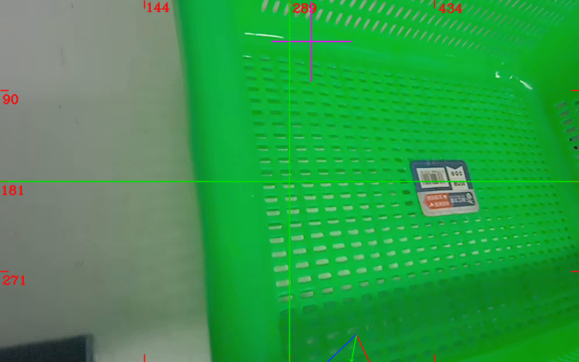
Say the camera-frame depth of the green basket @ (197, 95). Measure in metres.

0.096 meters

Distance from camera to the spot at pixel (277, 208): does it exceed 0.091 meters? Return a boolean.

True

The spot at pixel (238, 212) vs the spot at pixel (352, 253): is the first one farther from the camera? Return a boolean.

False

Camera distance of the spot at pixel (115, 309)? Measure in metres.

0.166 meters

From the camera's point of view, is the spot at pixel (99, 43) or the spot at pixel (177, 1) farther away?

The spot at pixel (99, 43)

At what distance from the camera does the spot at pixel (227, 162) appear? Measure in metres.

0.095 meters

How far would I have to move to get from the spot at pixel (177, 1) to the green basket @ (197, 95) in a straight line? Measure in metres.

0.029 meters

